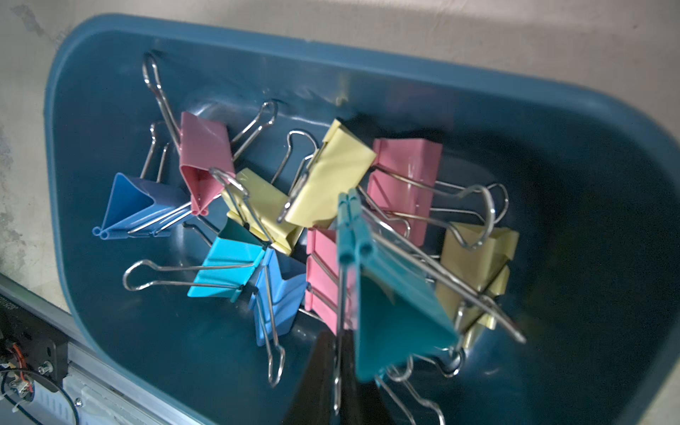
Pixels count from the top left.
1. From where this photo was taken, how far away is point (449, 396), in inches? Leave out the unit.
5
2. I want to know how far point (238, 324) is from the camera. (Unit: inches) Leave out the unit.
7
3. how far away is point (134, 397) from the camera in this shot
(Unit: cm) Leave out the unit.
25
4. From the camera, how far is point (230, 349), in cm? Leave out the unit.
15
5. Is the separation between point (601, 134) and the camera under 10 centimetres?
yes
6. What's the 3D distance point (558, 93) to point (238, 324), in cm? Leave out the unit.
20
